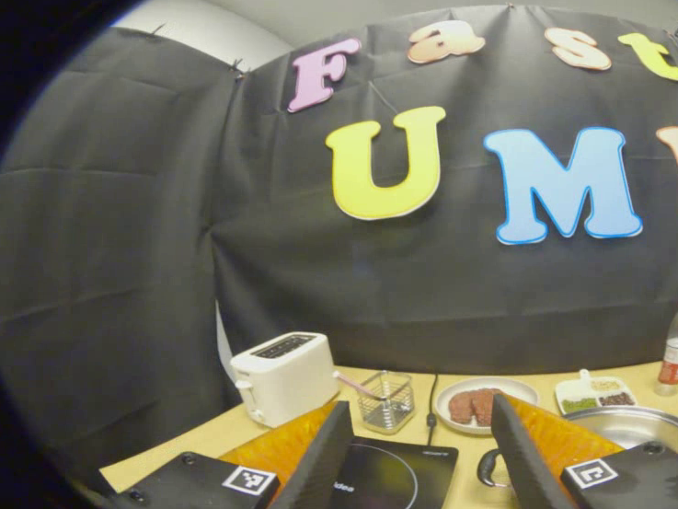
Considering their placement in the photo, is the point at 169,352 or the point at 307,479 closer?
the point at 307,479

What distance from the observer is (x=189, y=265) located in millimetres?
974

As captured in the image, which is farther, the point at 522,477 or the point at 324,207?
the point at 324,207

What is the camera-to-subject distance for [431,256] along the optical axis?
27.20 inches

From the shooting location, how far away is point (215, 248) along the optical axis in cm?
106.9

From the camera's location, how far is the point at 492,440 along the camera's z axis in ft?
1.160

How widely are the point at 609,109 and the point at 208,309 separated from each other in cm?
145.7

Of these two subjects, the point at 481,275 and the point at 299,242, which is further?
the point at 299,242

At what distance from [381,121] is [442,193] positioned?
319 mm

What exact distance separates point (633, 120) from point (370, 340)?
1033 millimetres

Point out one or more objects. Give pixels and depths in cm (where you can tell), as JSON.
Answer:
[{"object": "divided dish", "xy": [595, 391], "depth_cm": 35.5}, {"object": "wire basket", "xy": [388, 407]}, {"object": "plate", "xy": [448, 391], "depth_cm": 53.7}, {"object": "toaster", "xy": [282, 375], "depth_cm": 53.4}, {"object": "bottle", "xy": [676, 348]}, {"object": "pot", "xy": [650, 424]}]

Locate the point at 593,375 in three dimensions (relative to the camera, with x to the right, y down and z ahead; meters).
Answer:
(0.568, 0.316, 0.429)

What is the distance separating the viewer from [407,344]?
0.726 m

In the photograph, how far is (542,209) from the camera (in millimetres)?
548

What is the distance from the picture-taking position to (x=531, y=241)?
56.0 centimetres

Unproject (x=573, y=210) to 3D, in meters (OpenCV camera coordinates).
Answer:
(0.516, -0.128, 0.501)

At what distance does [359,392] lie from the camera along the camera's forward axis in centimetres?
49.7

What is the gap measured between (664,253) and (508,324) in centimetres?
45.4
